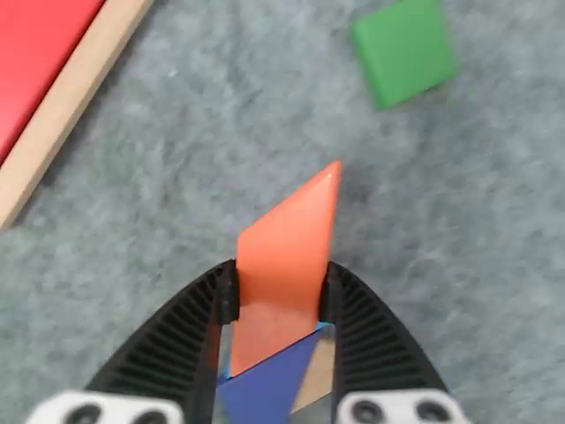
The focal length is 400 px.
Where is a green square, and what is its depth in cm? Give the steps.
Position in the image: (405, 52)
Edge pixels: (361, 65), (447, 34)
Size in the image = √((447 − 361)² + (65 − 34)²) = 91 px
Actual size ≈ 3.7 cm
Distance = focal length × actual size / size in the image = 400 × 3.7 / 91 = 16.3 cm
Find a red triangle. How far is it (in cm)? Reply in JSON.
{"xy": [35, 45], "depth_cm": 13.0}
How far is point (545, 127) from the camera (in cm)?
18.9
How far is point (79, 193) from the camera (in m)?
0.149
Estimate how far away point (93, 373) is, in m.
0.159
